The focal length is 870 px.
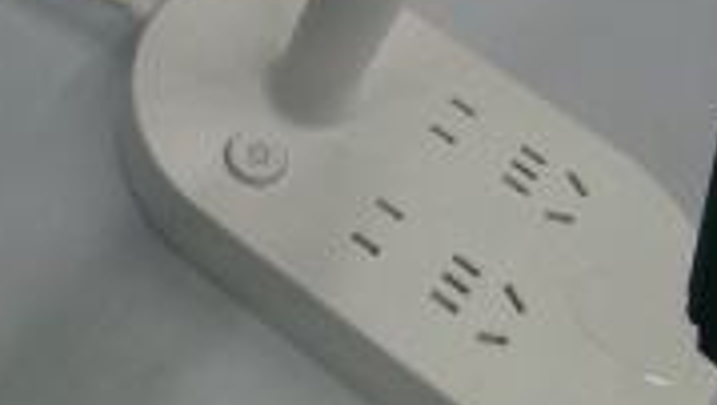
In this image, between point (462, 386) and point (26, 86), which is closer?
point (462, 386)

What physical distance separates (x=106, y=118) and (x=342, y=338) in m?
0.097

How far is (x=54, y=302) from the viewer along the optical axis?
0.744 feet

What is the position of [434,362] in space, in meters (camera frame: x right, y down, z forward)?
(0.017, 0.038, 0.222)

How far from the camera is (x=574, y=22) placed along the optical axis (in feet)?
1.095

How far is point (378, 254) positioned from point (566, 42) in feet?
0.461

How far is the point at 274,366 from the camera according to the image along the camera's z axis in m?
0.239

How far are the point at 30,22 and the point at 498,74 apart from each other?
14.7 cm

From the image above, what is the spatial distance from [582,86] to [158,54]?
0.157 meters

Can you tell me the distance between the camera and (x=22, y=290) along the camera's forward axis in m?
0.225

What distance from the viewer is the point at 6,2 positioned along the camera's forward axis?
0.261 m

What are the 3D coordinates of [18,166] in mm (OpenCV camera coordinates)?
(-98, -10, 239)

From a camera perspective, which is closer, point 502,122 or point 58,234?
point 58,234

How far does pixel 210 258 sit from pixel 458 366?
0.225ft

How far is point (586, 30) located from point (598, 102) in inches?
1.28

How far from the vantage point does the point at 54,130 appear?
0.248 metres

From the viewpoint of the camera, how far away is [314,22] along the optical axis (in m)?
0.209

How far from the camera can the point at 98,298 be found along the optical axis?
0.759 feet

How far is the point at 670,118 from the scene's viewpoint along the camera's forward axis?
0.325m

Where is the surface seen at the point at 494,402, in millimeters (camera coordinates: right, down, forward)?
(31, 47, 222)
